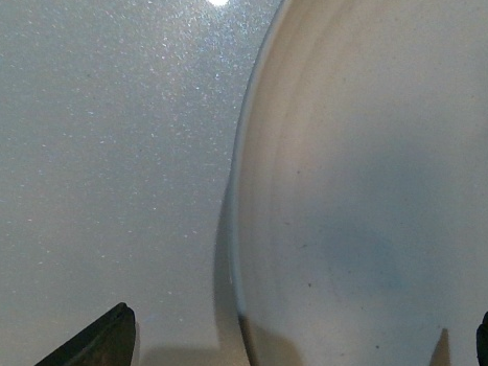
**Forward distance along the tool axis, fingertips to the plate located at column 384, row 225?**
Estimated 2.3 centimeters.

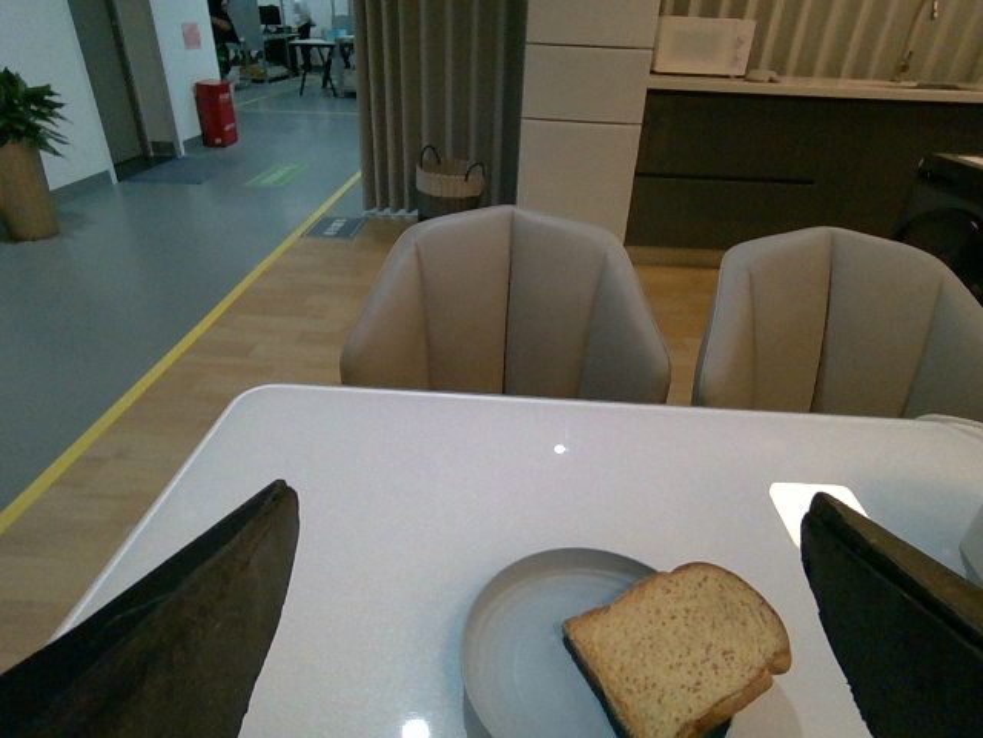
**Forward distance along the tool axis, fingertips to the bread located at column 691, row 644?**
Estimated 20.1 centimeters.

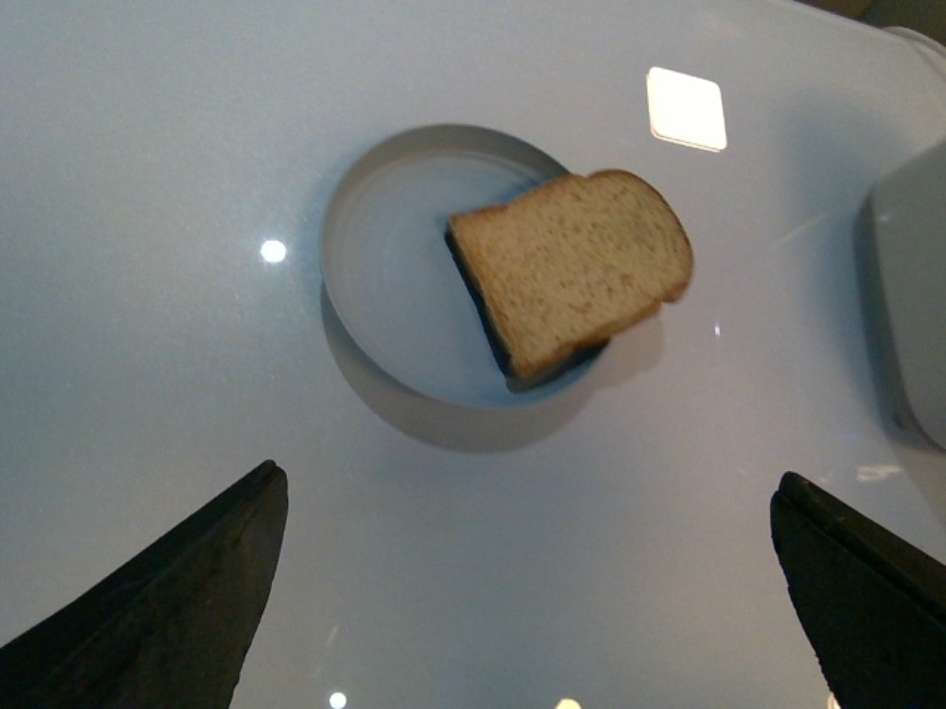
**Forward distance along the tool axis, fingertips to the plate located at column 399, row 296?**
Estimated 26.0 centimeters.

